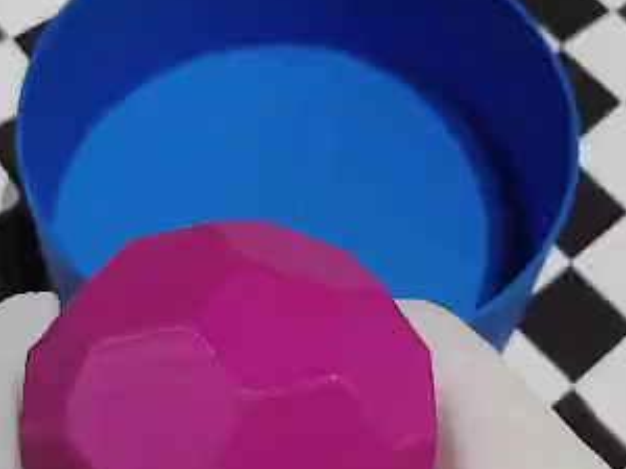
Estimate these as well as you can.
Q1. What's the camera's distance to pixel <376, 73> (mm)? Just the number.
A1. 253

Q2. What's the camera's distance to pixel <180, 32> (mm)? Just the number.
A2. 242

Q3. What's the camera's distance to pixel <218, 307> (mm)? Just the number.
A3. 92

Q4. What's the camera's distance to pixel <293, 196> (mm)? Just the number.
A4. 234

Q5. What's the camera's distance to pixel <314, 61> (mm)? Just the number.
A5. 254

Q6. What's the camera's distance to pixel <514, 46> (mm)? Just the number.
A6. 220

